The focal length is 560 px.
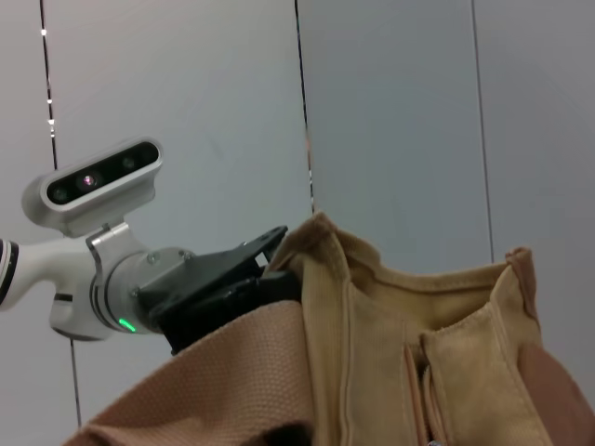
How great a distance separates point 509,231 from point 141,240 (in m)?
0.517

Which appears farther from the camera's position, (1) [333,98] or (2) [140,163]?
(1) [333,98]

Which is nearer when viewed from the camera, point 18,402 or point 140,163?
point 140,163

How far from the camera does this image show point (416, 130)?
0.764 meters

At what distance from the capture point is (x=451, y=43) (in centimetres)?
69.7

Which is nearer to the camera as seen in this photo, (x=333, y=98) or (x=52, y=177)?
(x=52, y=177)

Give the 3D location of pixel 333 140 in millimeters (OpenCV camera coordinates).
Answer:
(49, -139, 930)

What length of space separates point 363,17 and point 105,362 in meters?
0.624

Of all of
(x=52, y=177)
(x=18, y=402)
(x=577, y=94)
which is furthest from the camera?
(x=18, y=402)

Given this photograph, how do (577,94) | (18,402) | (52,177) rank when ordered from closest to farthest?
(52,177) < (577,94) < (18,402)

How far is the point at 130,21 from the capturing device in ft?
2.748

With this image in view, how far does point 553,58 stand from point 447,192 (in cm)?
20.7

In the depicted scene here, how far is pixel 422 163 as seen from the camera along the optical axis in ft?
2.489

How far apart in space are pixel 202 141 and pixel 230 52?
0.508 ft

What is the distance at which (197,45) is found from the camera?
34.92 inches

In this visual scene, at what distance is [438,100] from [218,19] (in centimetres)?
39.6

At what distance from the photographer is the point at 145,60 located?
2.780 feet

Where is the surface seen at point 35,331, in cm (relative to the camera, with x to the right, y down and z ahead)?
(-35.9, 14.3, 76.1)

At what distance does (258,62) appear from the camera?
0.939 meters

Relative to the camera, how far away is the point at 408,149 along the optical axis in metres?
0.780

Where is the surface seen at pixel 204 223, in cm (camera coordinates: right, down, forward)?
(-15.6, -0.2, 89.1)

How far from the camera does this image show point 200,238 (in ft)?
2.911

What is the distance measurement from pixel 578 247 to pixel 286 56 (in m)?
0.587
